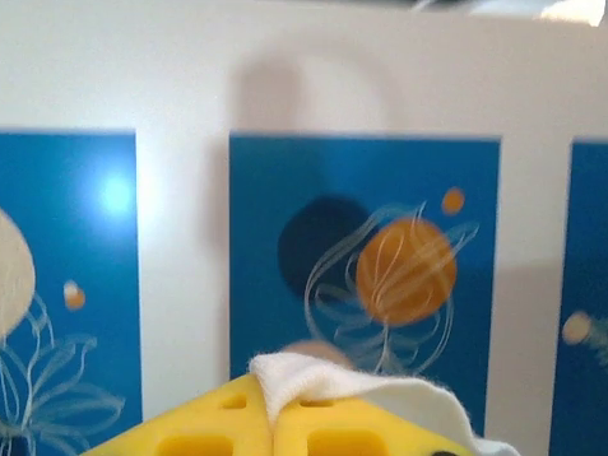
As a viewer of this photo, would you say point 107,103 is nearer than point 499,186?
Yes

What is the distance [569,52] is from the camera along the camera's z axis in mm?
787

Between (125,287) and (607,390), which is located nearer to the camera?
(125,287)

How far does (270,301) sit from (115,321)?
21.5 cm

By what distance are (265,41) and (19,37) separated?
1.019 feet

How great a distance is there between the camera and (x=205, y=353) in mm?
702

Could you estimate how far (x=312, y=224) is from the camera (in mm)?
717

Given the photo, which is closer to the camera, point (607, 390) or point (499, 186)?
point (499, 186)

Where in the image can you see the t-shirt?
[369, 392]

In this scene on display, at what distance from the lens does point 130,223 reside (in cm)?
65.1

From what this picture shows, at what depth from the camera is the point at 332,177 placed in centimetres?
71.5

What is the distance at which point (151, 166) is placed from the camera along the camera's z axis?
0.648 meters

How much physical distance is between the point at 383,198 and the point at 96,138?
15.95 inches

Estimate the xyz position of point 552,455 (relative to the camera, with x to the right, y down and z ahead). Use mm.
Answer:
(418, 384, 881)

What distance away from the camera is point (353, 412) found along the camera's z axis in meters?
0.077

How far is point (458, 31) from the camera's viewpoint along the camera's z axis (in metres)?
0.736

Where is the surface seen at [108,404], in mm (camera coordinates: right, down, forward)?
(-269, 244, 676)

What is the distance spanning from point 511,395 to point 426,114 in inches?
18.84
